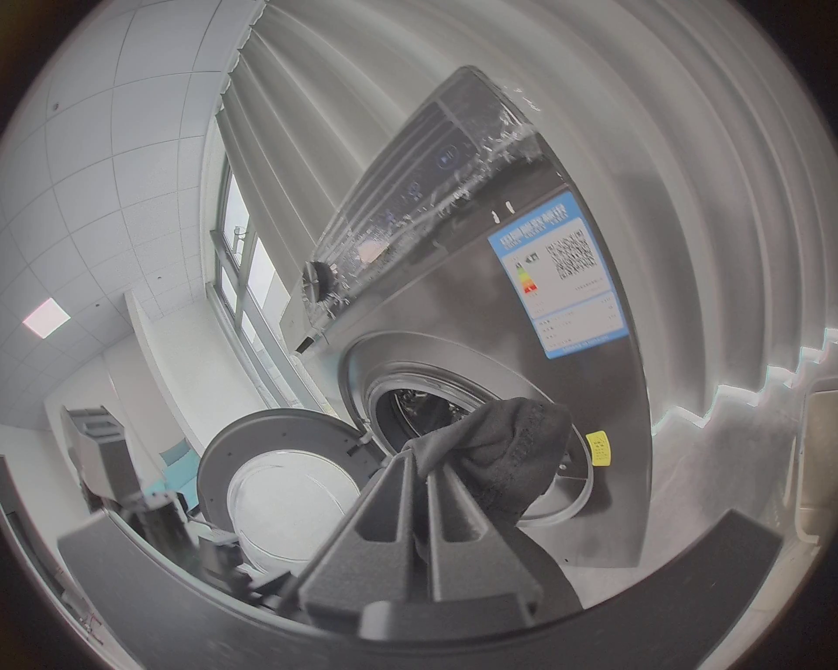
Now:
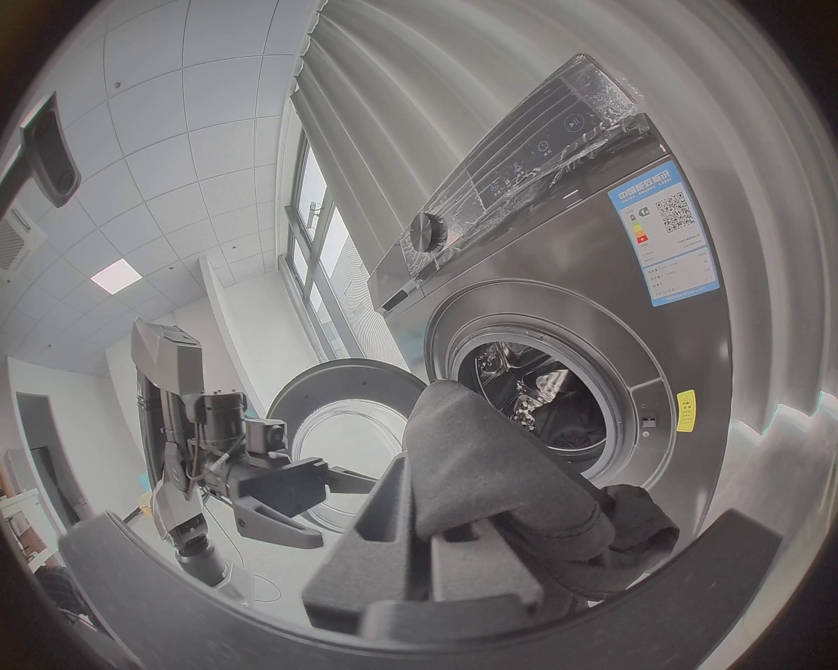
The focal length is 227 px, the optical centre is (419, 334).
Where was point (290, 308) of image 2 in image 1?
[221, 338]
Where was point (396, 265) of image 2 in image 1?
[298, 312]
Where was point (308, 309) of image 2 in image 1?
[241, 338]
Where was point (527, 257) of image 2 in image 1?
[412, 310]
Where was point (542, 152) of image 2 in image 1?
[412, 196]
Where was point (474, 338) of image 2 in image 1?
[380, 384]
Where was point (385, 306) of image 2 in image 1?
[298, 350]
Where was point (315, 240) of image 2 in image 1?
[242, 265]
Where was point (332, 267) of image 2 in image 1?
[265, 289]
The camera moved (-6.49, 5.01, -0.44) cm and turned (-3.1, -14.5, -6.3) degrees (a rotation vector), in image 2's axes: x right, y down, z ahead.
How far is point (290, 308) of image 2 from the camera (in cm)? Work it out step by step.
In image 1: (221, 338)
Lens distortion: too large to triangulate
Depth: about 356.6 cm
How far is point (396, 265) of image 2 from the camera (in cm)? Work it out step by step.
In image 1: (298, 312)
Lens distortion: too large to triangulate
Depth: about 42.3 cm
